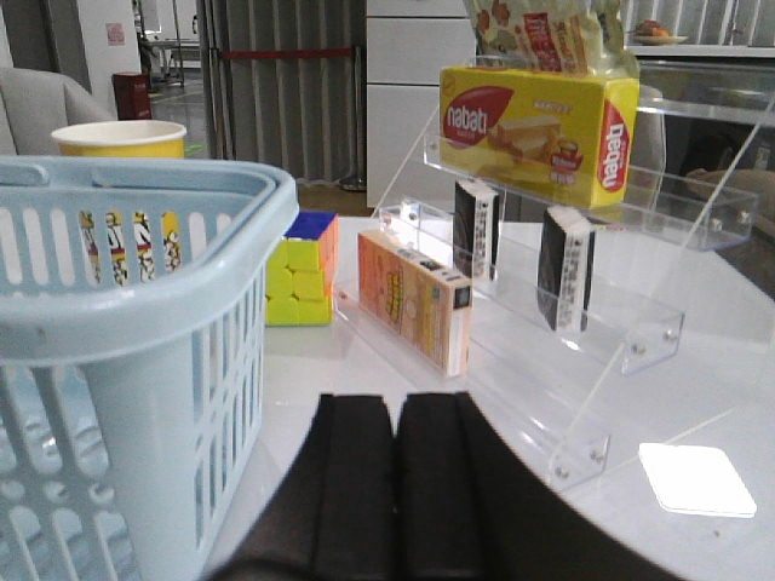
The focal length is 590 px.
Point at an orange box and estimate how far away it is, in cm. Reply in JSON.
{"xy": [547, 133], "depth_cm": 46.6}
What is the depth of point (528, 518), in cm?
7.5
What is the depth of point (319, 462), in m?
0.09
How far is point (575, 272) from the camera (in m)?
0.40
